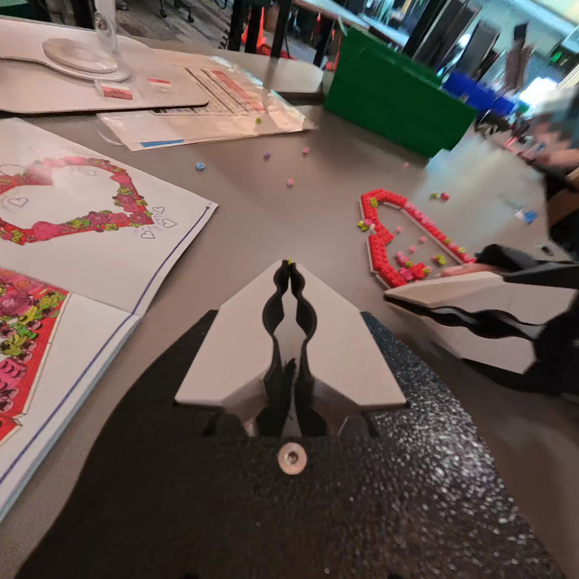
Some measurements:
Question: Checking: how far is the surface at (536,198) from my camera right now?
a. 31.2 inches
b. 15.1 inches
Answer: a. 31.2 inches

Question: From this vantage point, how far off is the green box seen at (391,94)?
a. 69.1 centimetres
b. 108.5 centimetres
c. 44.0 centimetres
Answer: c. 44.0 centimetres

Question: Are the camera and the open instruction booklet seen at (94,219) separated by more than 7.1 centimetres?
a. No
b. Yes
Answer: b. Yes

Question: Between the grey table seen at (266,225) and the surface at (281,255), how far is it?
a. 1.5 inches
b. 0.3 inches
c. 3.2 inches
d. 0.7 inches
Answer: a. 1.5 inches

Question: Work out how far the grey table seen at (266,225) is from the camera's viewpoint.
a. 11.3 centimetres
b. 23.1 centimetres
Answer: b. 23.1 centimetres

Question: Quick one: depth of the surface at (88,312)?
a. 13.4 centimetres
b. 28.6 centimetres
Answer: a. 13.4 centimetres

